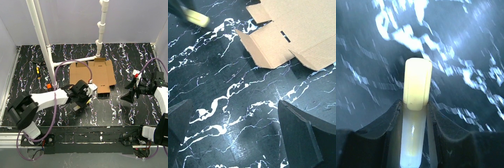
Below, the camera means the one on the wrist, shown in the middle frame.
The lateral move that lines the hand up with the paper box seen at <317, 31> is 15.1 cm to the right.
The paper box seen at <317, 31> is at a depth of 28.1 cm.
